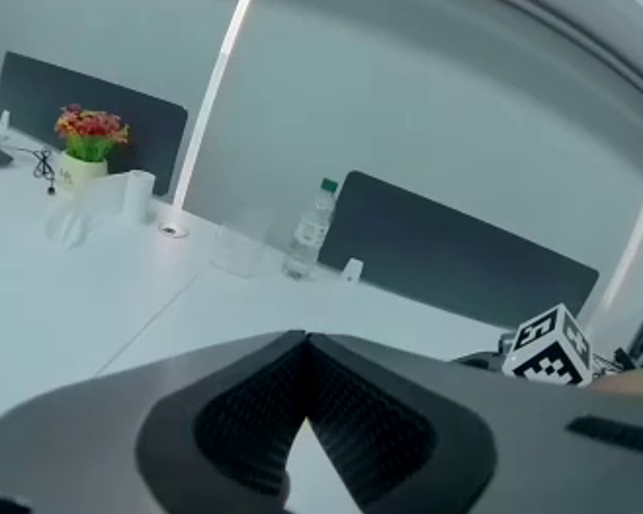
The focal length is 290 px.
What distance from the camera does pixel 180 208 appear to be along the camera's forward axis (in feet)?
3.24

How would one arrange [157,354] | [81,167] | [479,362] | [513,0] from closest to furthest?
[157,354], [479,362], [81,167], [513,0]

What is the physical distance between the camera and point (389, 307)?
26.03 inches

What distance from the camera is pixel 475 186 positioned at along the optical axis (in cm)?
89.7

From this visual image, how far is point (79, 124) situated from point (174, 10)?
0.65 meters

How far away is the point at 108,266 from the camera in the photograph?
0.40 m

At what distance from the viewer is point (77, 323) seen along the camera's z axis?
0.29m

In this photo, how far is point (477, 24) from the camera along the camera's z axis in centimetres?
71.0

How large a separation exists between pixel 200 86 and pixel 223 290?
0.76 m

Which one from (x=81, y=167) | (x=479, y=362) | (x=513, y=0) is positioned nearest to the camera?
(x=479, y=362)

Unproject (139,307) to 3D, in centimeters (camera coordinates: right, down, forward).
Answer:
(-24.2, 7.7, 36.6)

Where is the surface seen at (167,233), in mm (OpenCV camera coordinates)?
(-317, -39, 565)

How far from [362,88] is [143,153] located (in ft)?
2.17

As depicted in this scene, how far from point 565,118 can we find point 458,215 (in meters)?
0.66

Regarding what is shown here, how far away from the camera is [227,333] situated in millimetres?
403

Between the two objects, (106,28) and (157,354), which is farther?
(106,28)

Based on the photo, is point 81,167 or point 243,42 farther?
point 243,42

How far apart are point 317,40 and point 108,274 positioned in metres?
0.86

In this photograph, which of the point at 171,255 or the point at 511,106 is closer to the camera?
the point at 171,255

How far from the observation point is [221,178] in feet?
3.09

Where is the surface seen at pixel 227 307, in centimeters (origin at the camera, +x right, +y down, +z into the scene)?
(-14.4, 8.2, 45.3)

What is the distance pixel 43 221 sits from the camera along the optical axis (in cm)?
39.7

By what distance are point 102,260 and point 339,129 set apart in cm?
73.5
